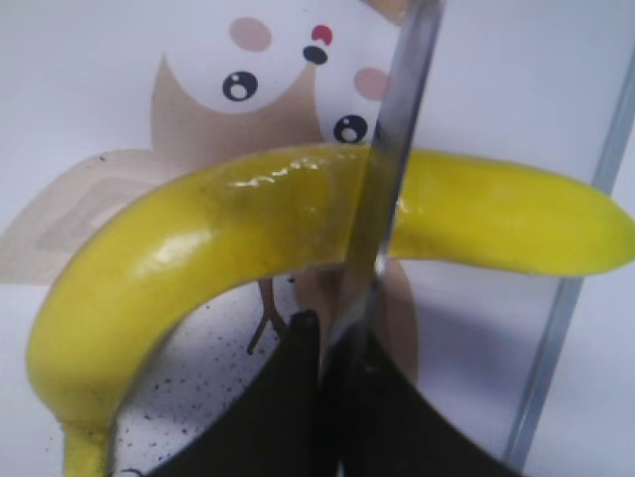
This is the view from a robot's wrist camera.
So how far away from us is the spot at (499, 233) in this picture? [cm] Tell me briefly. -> Roughly 13.5 centimetres from the viewpoint.
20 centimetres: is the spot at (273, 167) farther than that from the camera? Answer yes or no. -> No
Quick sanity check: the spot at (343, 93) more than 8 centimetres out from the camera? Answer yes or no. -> Yes
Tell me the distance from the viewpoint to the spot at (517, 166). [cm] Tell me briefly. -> Approximately 13.8 centimetres.
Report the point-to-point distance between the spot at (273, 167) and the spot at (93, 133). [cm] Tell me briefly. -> approx 6.2 centimetres
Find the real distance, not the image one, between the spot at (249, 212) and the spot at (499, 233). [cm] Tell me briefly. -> Somewhere around 6.9 centimetres.
